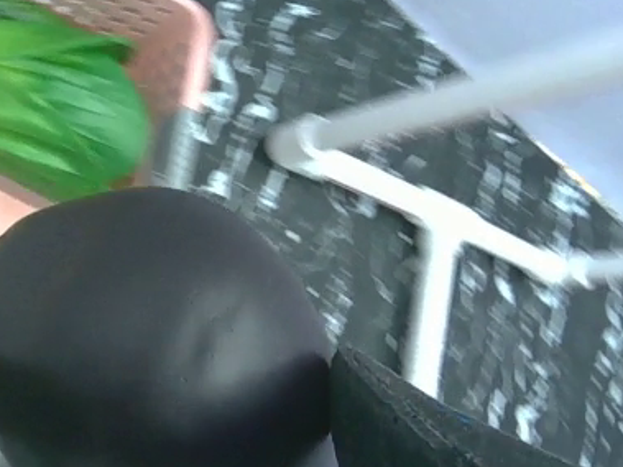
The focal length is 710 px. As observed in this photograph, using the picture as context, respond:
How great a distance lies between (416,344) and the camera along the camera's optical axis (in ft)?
2.108

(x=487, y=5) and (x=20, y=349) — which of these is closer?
(x=20, y=349)

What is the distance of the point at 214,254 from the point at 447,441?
0.191 ft

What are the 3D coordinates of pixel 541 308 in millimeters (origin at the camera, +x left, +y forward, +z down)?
(-241, 824, 82)

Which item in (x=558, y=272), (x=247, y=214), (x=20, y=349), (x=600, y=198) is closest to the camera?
(x=20, y=349)

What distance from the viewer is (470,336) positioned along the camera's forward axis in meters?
0.733

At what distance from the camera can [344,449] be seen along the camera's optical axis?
0.442 ft

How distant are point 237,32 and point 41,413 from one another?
478 millimetres

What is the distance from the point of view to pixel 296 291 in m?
0.147

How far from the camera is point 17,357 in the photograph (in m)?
0.123

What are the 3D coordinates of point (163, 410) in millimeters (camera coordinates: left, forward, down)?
(26, 120, 31)

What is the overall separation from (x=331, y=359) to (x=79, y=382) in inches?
2.05

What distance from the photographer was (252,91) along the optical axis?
22.26 inches

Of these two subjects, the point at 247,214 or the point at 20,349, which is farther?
the point at 247,214

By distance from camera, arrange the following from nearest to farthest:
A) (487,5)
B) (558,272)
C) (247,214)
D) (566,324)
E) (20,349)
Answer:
(20,349)
(247,214)
(487,5)
(558,272)
(566,324)

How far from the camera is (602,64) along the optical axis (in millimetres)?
386

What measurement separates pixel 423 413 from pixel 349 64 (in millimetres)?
568

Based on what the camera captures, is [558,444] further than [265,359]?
Yes

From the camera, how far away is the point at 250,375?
0.128 metres

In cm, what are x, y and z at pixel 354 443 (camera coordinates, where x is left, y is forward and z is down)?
(-0.7, 12.8, 3.7)

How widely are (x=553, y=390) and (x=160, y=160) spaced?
57.7 cm

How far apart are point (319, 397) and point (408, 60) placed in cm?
60.2

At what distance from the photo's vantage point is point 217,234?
13.9 cm
